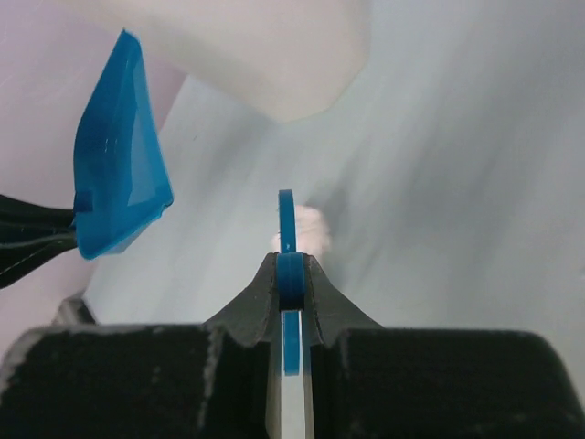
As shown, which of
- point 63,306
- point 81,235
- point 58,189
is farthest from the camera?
point 63,306

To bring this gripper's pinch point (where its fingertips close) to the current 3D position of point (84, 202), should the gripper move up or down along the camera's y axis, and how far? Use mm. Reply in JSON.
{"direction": "up", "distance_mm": 27}

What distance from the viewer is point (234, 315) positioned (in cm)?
8.5

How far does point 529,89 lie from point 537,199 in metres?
0.089

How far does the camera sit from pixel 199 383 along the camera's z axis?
31mm

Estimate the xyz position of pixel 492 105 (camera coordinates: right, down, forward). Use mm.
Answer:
(160, -89, 280)

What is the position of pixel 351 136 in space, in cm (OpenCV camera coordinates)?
(5.9, -8.1, 35.6)

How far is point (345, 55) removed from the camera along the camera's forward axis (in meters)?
0.346

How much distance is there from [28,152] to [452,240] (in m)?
0.572

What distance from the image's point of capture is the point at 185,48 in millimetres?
283

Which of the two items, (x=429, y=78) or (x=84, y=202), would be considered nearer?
(x=84, y=202)

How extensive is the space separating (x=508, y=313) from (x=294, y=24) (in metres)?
0.270

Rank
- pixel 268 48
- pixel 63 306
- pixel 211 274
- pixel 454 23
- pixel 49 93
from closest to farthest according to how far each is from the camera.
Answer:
pixel 268 48
pixel 454 23
pixel 211 274
pixel 49 93
pixel 63 306

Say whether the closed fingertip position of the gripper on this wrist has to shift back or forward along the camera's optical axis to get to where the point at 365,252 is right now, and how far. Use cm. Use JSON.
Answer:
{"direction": "forward", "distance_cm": 16.3}

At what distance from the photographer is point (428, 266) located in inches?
10.90

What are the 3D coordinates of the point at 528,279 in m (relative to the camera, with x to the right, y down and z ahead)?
(0.159, 0.042, 0.235)

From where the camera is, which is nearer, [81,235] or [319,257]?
[81,235]

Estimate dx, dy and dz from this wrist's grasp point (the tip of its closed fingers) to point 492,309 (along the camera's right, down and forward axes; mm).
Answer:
(140, 47, 93)

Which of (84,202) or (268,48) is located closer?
(84,202)

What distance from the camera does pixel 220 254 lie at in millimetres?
433

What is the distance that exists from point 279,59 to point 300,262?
240 millimetres

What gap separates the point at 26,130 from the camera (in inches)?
19.81

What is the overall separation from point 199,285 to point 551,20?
1.411 ft

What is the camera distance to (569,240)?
0.746 feet

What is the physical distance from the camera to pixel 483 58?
295mm

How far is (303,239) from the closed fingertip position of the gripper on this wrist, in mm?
208

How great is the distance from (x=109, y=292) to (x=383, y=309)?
47.0 centimetres
